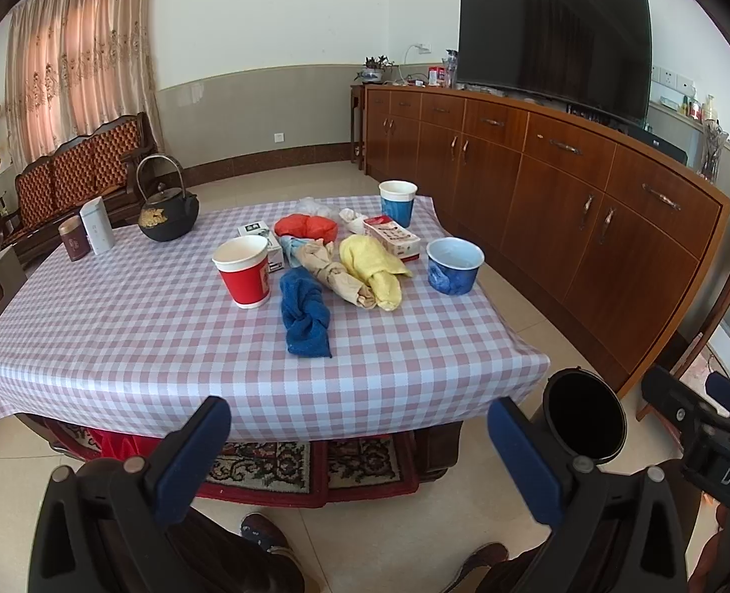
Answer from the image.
Query: If I'm looking through this camera, how far away is point (410,406)? A rough figure will do. Tell me briefly.
Result: Measured from the camera, point (410,406) is 33 cm away.
Query: How big is the depth gap between point (456,232) and point (177,224)? A rough figure will do. Tell me briefly.
Result: Depth-wise, point (456,232) exceeds point (177,224) by 98 cm.
Query: how far away is point (218,145) from the camera in this shot
A rough figure will do. Tell me briefly.
Result: The distance between the lens and point (218,145) is 225 cm.
Query: What's the range from the camera to point (195,72)? A rough figure will do. Tell me briefly.
Result: The camera is separated from point (195,72) by 175 cm.
Query: How far away does point (412,375) sit from the point where this was shot? A rough figure will do. Tell me briefly.
Result: Point (412,375) appears at a camera distance of 32 cm.
Query: Point (479,557) is how far from the camera? A rough figure will do. Tell me briefly.
Result: The scene depth at point (479,557) is 41 cm.
Query: Quick check: how far is point (412,375) from point (410,406)? A rough figure will do. Tell me briefly.
Result: The distance from point (412,375) to point (410,406) is 4 cm.
